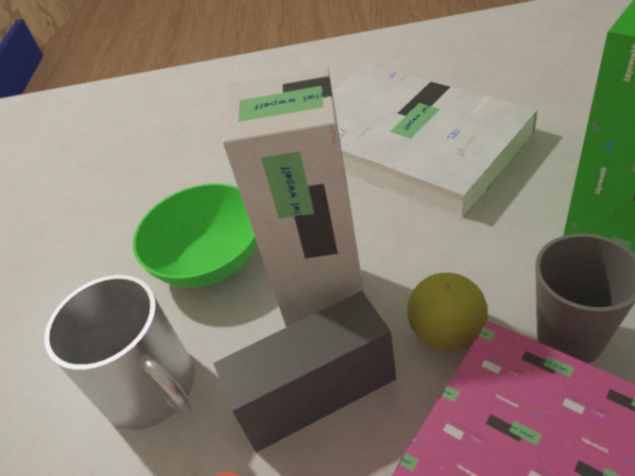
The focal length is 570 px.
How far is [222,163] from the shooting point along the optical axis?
704 mm

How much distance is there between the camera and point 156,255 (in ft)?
1.910

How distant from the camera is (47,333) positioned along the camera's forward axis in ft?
1.413

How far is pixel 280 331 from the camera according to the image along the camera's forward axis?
433mm

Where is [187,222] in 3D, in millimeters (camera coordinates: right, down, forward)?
(-140, -17, 614)

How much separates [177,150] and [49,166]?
0.179 m

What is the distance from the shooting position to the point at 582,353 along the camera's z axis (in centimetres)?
43.6

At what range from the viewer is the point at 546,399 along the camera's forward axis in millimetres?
376

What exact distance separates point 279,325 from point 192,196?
179 mm

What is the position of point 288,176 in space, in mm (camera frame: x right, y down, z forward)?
(-19, -41, 378)

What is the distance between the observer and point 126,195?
0.691 m

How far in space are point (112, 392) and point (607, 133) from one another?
1.391ft

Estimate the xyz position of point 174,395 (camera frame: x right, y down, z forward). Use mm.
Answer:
(-104, 114, 414)

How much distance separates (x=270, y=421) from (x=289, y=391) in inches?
1.32

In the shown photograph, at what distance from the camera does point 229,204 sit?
1.993 feet

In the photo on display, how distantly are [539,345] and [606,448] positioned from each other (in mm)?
77

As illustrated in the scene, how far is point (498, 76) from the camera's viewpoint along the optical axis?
73.9cm
